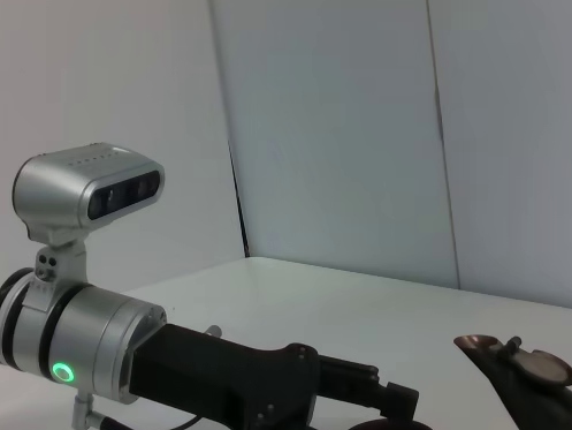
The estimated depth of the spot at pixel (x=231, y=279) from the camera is 0.903 m.
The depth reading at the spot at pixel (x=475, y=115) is 0.654 m.
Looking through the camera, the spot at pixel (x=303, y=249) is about 0.918 m away.
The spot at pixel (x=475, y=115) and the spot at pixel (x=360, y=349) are 0.244 m apart.
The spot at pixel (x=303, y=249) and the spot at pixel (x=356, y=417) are 0.467 m apart.
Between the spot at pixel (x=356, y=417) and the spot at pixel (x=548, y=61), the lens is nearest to the spot at pixel (x=356, y=417).
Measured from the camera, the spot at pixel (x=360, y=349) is 0.585 m away.
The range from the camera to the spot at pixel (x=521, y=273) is 0.658 m.
